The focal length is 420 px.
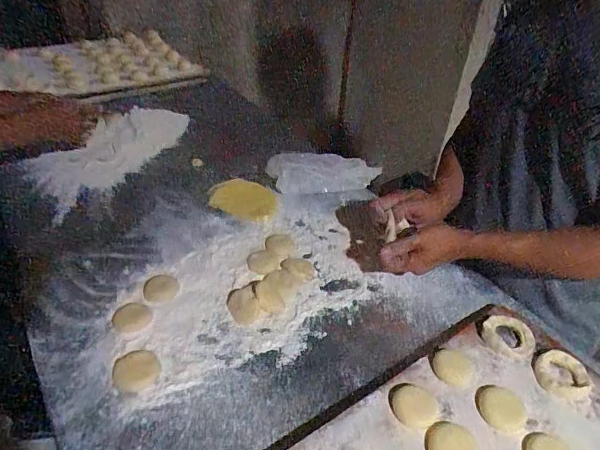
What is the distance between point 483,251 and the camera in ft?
2.17

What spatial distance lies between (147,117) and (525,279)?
823 mm

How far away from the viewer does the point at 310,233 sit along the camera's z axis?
767mm

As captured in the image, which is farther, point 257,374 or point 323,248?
point 323,248

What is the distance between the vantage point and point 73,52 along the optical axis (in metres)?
1.16

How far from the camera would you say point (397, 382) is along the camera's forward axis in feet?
1.69

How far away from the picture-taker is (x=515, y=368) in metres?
0.55

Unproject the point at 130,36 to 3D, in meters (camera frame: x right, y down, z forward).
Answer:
(-0.436, -0.490, 1.111)

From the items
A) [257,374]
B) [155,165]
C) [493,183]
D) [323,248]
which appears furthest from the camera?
[155,165]

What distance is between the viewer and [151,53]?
108.1 cm

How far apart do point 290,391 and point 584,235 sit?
1.584 feet

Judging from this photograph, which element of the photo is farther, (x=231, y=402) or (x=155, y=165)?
(x=155, y=165)

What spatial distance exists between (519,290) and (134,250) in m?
0.64

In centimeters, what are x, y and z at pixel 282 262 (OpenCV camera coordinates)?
(-2.8, 6.2, 68.8)

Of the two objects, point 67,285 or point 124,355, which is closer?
point 124,355

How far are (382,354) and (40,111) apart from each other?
81.5cm

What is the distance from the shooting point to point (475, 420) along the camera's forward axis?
0.48m

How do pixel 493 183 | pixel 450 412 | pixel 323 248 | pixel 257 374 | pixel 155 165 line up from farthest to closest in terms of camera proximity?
pixel 155 165, pixel 323 248, pixel 493 183, pixel 257 374, pixel 450 412

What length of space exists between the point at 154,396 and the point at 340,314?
0.906ft

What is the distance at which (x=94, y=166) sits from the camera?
2.927ft

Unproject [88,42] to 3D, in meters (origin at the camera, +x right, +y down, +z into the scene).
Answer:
(-0.582, -0.504, 1.192)

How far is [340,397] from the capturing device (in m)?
0.53

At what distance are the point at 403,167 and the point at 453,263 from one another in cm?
24.0
